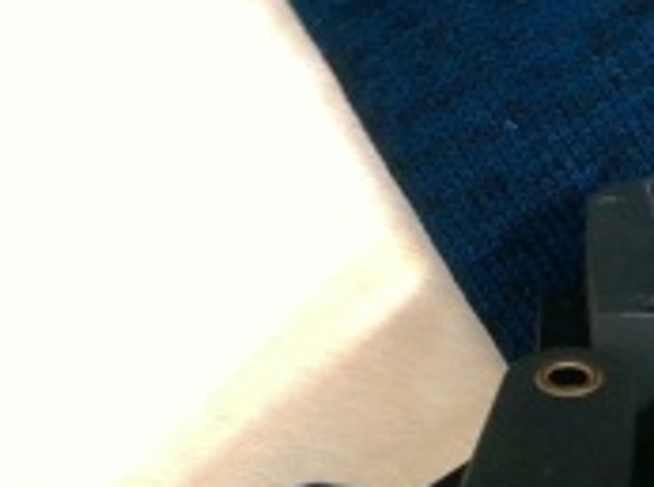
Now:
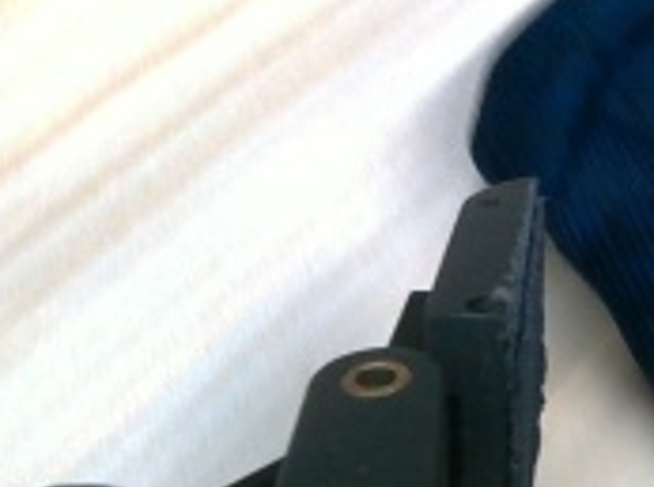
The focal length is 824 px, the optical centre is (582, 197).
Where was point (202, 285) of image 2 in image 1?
out of view
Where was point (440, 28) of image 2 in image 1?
out of view
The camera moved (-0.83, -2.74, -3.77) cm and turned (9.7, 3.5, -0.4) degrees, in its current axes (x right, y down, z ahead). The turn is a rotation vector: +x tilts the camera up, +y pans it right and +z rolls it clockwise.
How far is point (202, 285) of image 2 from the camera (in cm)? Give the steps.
Same point in image 1: out of view, so can't triangulate
Depth by eye ≈ 15.4 cm
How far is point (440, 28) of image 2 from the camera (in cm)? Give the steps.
Same point in image 1: out of view, so can't triangulate
Depth by eye ≈ 17.9 cm
